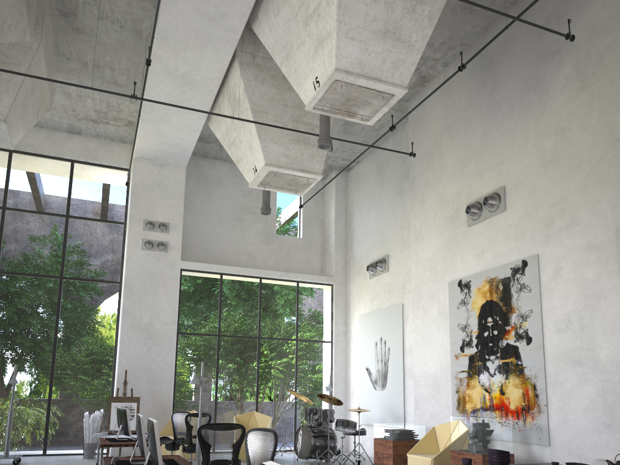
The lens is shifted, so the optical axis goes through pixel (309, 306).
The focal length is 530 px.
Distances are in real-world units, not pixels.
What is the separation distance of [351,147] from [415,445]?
9011 millimetres

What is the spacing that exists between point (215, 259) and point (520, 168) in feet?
29.9

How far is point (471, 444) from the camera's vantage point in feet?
73.9

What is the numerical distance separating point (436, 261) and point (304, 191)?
3.15 m

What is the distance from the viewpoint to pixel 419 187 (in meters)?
12.0

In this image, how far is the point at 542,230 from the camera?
338 inches

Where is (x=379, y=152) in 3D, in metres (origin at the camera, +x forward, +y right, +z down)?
(14.96, 1.95, -4.34)

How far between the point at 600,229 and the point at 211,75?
7.66 meters

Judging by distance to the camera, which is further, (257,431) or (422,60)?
(422,60)

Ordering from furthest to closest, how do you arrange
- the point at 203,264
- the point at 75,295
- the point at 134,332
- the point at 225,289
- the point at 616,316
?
the point at 225,289 → the point at 75,295 → the point at 203,264 → the point at 134,332 → the point at 616,316

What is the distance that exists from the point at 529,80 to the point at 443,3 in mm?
2638

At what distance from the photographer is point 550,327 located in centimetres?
828

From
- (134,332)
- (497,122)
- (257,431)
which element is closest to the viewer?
(257,431)

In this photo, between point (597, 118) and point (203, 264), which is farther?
point (203, 264)

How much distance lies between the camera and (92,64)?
454 inches

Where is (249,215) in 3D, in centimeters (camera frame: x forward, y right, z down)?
(1619, -183, -278)

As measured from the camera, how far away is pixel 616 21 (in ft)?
24.9

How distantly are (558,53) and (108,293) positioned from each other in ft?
91.5

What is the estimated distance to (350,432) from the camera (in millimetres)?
12431

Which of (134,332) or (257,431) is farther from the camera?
(134,332)

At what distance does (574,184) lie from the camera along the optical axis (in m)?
8.05

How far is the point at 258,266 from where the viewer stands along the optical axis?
16.1 metres

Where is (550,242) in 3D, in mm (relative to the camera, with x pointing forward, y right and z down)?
(8398, 3800, -1010)
